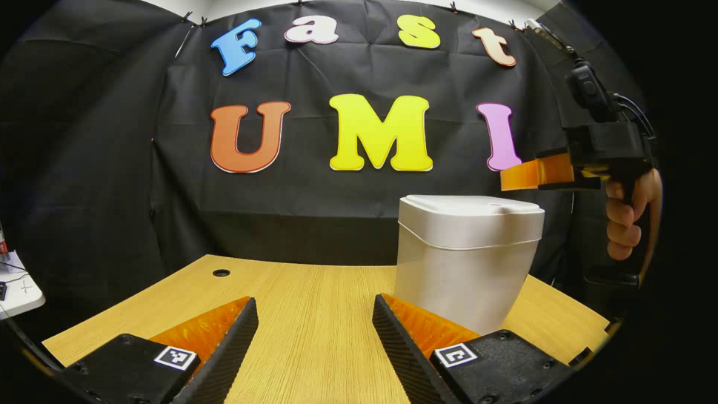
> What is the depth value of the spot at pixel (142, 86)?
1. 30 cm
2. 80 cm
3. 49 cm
3
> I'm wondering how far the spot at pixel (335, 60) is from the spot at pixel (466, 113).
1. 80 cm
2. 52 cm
2
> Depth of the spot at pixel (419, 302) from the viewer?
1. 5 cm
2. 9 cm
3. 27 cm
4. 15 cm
3
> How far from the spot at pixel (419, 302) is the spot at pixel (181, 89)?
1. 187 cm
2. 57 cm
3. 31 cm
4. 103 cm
4
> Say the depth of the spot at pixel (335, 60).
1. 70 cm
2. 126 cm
1
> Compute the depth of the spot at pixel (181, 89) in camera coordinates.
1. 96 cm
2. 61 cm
2
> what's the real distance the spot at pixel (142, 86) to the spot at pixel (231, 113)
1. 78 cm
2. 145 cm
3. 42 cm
3
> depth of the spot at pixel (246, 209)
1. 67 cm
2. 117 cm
1
